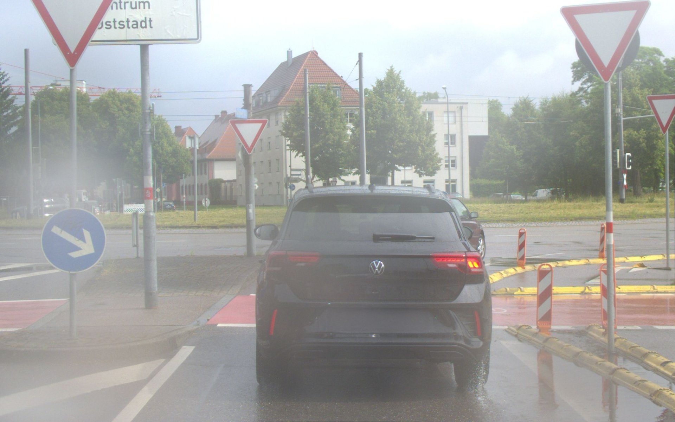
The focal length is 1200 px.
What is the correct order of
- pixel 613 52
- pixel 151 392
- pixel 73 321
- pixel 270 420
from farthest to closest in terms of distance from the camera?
pixel 73 321, pixel 613 52, pixel 151 392, pixel 270 420

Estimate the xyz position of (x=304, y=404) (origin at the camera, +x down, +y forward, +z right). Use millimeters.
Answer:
(1359, 8350, -215)

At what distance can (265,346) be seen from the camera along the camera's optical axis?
8.43 m

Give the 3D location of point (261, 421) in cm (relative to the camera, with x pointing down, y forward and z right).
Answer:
(146, 829, -50)

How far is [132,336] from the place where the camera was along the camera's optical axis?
1128 cm

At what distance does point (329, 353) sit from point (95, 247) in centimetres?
357

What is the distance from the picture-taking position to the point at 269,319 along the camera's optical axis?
8408 mm

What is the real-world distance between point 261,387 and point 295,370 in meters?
0.27

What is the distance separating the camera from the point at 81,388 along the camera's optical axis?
30.2 feet

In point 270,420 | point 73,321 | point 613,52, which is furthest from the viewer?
point 73,321

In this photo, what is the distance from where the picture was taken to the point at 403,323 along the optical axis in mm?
8401

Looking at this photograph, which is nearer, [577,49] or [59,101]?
[577,49]

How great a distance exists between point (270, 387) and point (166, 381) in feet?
4.57

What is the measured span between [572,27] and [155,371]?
502 cm

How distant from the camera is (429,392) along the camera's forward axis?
8442mm

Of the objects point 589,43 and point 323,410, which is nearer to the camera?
point 323,410

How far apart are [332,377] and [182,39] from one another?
7.93m

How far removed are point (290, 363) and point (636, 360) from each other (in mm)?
3144

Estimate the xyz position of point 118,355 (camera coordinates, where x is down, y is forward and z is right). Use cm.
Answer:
(132, 1076, -193)

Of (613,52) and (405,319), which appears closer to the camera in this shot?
(405,319)

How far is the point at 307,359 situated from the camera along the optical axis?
8338mm

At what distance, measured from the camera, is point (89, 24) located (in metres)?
11.1

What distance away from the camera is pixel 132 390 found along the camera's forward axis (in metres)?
8.96
